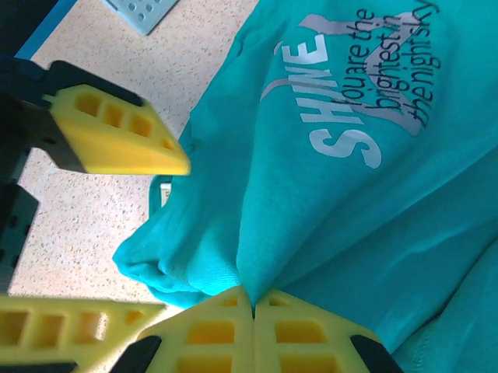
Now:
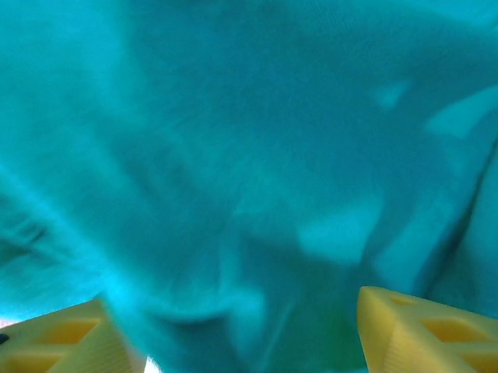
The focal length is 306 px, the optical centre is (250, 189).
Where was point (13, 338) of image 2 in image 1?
on the gripper
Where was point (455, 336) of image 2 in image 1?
on the gripper
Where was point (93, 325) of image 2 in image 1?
on the gripper
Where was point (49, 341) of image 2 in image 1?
on the gripper
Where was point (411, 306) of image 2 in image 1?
on the gripper
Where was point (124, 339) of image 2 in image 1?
on the gripper
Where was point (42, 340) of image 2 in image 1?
on the gripper
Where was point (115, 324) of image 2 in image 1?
on the gripper
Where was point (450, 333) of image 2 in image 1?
on the gripper
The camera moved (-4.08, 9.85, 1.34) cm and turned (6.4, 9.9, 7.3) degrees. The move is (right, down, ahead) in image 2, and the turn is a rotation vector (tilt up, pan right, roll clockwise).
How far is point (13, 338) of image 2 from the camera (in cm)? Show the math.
Match in image 1: it moves with the camera, so can't triangulate
Estimated depth ≈ 6.4 cm
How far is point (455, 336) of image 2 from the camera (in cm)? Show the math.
Match in image 1: it moves with the camera, so can't triangulate
Estimated depth ≈ 7.1 cm
